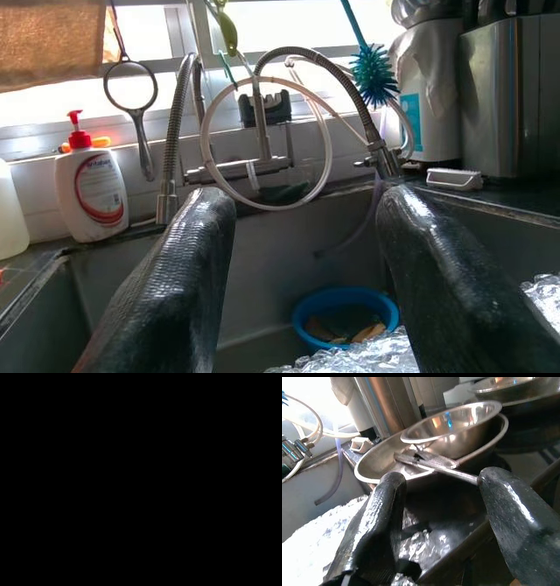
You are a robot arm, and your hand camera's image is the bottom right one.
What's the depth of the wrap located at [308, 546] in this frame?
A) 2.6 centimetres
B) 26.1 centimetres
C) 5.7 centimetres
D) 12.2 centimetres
D) 12.2 centimetres
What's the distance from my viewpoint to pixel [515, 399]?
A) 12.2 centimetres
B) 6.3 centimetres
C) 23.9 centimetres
C) 23.9 centimetres
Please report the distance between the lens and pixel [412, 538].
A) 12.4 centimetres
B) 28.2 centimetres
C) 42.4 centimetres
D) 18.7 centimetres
A) 12.4 centimetres
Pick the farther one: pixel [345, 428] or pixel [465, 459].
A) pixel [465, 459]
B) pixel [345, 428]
B) pixel [345, 428]
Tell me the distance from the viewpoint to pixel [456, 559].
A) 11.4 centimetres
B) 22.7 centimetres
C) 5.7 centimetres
A) 11.4 centimetres
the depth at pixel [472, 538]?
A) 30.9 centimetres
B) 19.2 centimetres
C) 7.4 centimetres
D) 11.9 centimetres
D) 11.9 centimetres
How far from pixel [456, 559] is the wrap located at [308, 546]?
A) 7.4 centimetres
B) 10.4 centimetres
B) 10.4 centimetres
